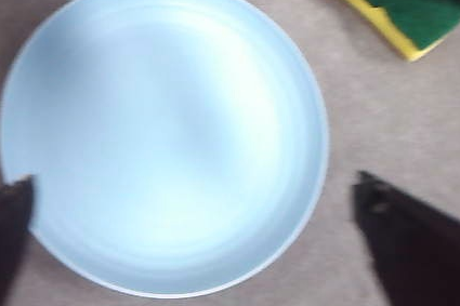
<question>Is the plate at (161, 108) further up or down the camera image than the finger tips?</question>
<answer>up</answer>
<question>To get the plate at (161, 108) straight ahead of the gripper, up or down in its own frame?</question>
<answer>down</answer>
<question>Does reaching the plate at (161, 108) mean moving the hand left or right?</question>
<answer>left</answer>
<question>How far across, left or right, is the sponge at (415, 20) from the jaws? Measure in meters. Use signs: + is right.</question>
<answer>+0.155</answer>
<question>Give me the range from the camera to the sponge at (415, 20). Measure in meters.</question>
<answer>0.349</answer>
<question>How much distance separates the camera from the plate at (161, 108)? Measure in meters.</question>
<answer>0.328</answer>
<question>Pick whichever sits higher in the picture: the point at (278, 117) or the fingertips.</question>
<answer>the point at (278, 117)</answer>
